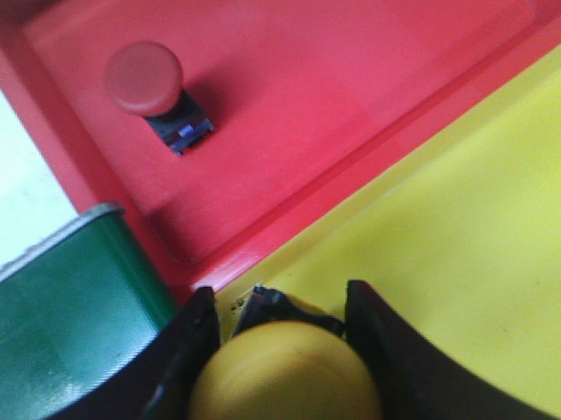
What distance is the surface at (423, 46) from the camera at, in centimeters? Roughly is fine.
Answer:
around 28 centimeters
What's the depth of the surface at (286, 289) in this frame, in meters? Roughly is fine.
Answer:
around 0.27 meters
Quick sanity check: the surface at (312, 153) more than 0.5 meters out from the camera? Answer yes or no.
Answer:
no
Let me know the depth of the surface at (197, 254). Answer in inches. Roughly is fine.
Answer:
around 11 inches
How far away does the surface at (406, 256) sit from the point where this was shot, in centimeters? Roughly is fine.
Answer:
around 27 centimeters
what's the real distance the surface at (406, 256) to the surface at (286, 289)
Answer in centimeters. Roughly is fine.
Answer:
around 8 centimeters
